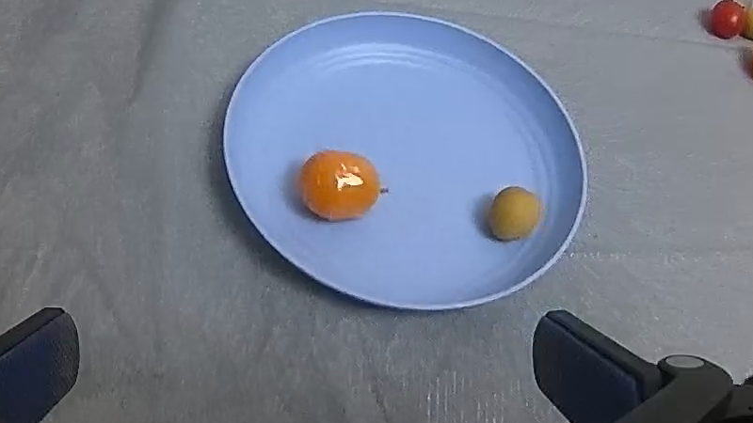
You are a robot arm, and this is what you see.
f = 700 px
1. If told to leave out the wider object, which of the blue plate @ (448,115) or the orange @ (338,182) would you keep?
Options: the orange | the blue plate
the orange
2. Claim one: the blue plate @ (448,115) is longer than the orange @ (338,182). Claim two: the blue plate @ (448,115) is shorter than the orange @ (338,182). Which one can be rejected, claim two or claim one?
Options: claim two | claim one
claim two
